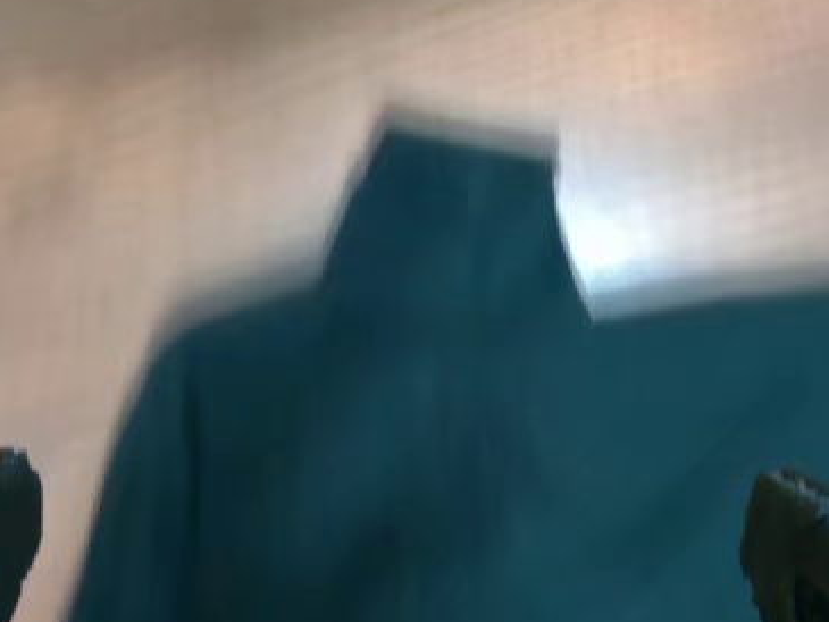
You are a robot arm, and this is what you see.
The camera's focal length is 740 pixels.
Question: Estimate the distance from the fingertips to the black garment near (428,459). Reply in plain English.
Answer: About 242 mm.

